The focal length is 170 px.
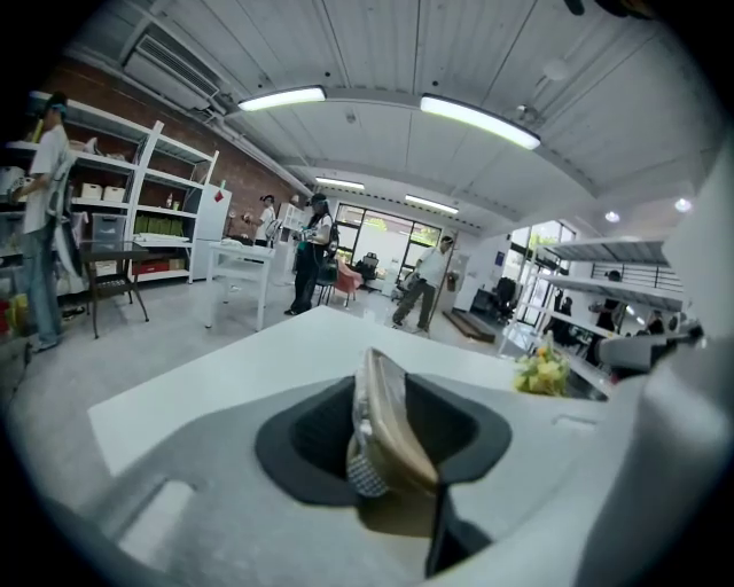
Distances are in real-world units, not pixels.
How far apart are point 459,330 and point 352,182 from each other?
3.897 metres

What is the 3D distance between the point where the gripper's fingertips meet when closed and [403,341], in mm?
394

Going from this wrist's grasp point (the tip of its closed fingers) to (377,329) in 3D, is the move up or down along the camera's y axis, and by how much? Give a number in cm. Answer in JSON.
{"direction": "down", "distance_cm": 5.9}

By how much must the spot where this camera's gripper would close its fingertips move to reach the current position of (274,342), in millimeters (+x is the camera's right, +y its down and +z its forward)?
(-203, 45, 203)

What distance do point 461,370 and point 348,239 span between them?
4628 millimetres

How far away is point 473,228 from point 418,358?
526.5 cm

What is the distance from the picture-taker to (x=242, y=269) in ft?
4.407

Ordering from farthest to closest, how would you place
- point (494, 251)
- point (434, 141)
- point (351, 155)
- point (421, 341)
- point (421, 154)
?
point (494, 251) > point (351, 155) > point (421, 154) > point (434, 141) > point (421, 341)

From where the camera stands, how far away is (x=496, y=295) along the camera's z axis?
454.6 cm

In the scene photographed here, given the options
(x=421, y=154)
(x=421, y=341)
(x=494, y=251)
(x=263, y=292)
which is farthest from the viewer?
(x=494, y=251)

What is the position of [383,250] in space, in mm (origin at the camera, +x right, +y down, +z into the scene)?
(310, -1173, 4672)

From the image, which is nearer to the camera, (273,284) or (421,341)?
(421,341)

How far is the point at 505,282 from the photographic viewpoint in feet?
14.327

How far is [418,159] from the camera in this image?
246.0cm

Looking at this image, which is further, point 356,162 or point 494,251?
point 494,251

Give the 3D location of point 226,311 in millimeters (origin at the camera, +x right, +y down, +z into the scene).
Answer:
(-1629, 205, 1596)

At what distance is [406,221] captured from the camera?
4489 millimetres

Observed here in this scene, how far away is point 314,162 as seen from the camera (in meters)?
3.065

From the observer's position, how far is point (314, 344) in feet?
1.161

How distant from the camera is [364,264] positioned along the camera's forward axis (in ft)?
15.432

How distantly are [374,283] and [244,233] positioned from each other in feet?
11.173

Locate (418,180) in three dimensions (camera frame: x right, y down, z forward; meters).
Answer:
(0.902, -2.230, 3.017)

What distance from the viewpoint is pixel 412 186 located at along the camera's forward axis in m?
3.133

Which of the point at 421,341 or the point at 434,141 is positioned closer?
the point at 421,341

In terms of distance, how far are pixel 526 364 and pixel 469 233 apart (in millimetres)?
5099

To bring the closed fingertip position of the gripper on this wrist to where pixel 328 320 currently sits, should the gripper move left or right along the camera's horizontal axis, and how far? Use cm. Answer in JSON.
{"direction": "left", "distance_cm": 13.5}

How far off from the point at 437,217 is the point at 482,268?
2.003 meters
